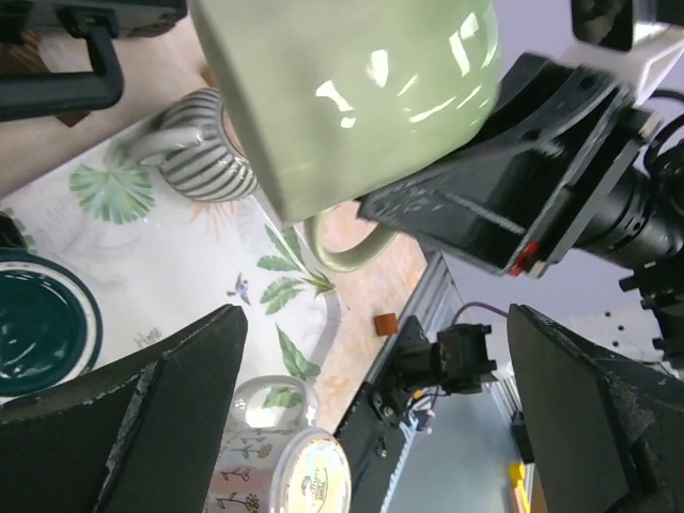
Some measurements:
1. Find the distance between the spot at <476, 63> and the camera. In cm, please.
15.1 centimeters
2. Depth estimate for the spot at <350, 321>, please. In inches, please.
24.3 inches
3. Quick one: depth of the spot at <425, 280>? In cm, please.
83.9 centimeters
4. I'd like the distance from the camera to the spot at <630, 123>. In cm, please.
19.3 centimeters
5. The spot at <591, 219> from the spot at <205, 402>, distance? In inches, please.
8.0 inches
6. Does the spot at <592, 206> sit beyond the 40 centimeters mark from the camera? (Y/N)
N
